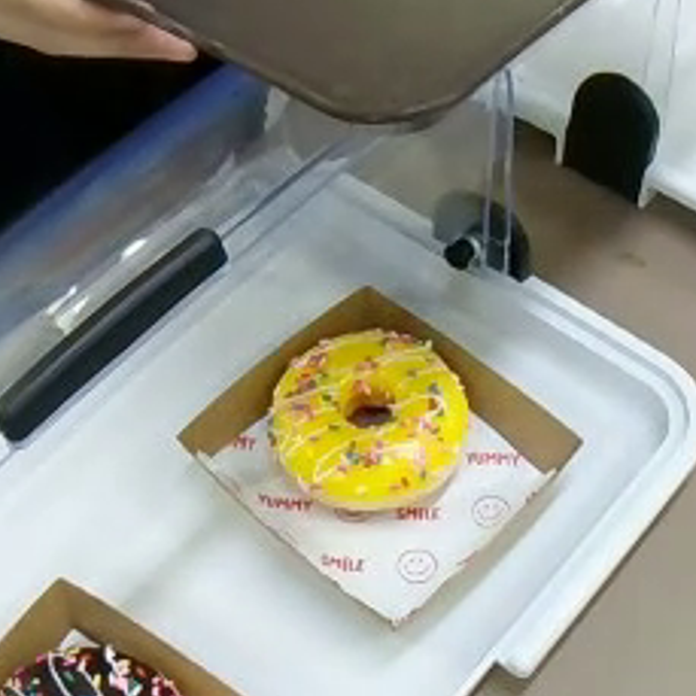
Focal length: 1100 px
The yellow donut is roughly 9cm across.
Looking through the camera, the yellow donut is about 52cm away.
